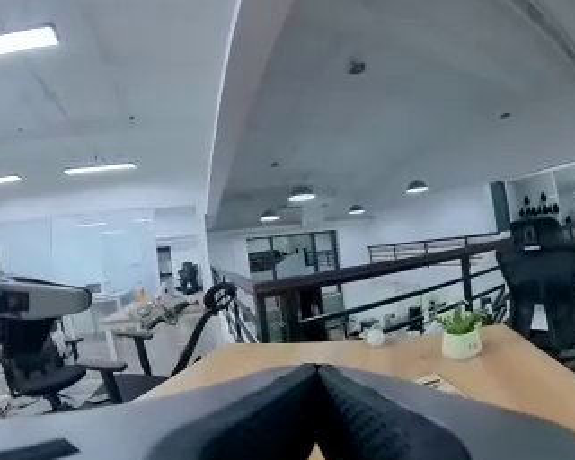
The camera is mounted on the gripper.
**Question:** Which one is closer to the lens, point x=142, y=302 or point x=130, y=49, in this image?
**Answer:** point x=142, y=302

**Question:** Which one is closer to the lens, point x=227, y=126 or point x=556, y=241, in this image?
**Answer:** point x=556, y=241

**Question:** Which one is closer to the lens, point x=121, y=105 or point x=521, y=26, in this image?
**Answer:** point x=521, y=26

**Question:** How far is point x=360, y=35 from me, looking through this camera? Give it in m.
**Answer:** ~2.61 m

